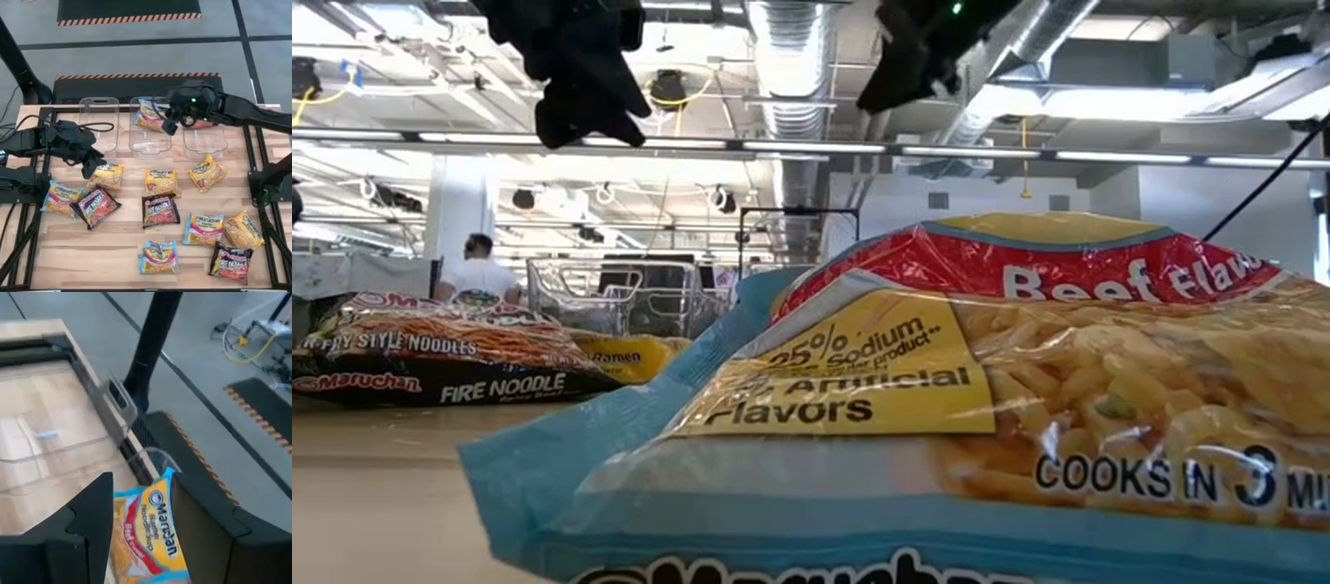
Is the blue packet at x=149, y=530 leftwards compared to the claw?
nope
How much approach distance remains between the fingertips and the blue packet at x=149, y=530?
~7.0 in
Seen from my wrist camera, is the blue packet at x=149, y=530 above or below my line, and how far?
6.8 in down
